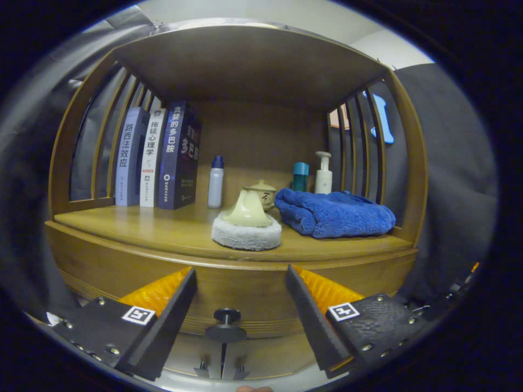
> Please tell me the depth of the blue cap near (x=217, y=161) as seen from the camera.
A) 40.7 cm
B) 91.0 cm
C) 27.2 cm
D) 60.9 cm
A
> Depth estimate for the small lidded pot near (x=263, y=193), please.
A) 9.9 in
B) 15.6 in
B
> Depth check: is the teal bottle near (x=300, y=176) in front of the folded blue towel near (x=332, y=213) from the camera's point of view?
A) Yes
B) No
B
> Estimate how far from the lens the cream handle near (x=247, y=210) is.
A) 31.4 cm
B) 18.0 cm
B
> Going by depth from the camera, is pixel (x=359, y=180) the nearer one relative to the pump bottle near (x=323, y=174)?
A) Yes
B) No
A
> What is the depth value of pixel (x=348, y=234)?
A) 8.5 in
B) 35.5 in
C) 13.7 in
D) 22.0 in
A
